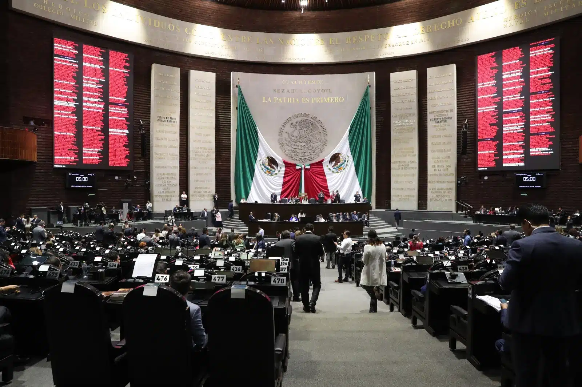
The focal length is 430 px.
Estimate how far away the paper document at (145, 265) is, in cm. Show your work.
Opposite edges: (132, 277), (157, 254)
Actual size ≈ 36.6 cm
Apparent size = √((157 - 132)² + (277 - 254)²) = 34 px
Depth = focal length × actual size / apparent size = 430 × 36.6 / 34 = 462.9 cm
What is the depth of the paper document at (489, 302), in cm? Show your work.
Opposite edges: (476, 295), (500, 310)
Actual size ≈ 22.3 cm
Apparent size = √((500 - 476)² + (310 - 295)²) = 28 px
Depth = focal length × actual size / apparent size = 430 × 22.3 / 28 = 342.5 cm
